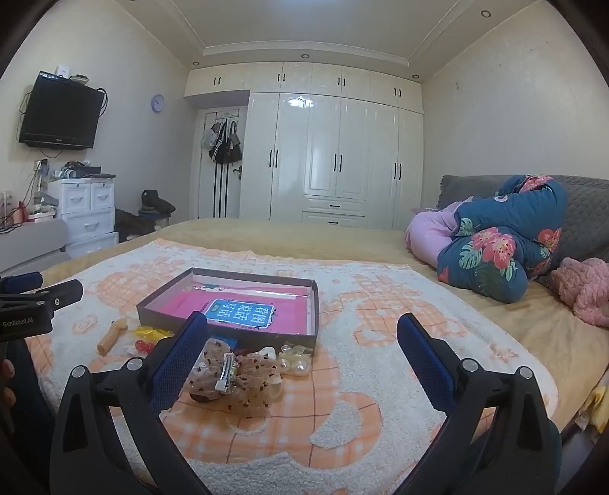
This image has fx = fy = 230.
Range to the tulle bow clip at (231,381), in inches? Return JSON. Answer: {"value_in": 7.6}
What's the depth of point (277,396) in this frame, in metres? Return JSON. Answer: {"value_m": 0.228}
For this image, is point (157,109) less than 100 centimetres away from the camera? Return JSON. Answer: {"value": false}
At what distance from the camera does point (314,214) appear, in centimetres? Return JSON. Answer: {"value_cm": 290.1}
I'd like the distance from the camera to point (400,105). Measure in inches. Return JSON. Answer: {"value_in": 100.4}
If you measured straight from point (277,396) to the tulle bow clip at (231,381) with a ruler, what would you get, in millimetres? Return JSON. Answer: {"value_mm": 67}
